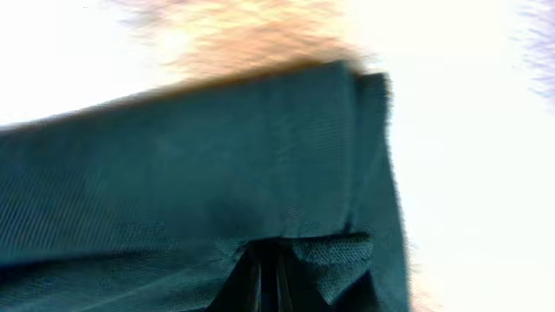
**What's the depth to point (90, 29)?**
I'd estimate 0.071 metres.

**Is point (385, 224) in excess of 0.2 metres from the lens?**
no

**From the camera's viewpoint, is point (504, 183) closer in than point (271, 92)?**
no

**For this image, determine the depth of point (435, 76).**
About 0.083 metres.

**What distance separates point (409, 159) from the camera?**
I'd estimate 0.095 metres.

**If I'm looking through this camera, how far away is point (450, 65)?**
Its depth is about 0.081 metres.

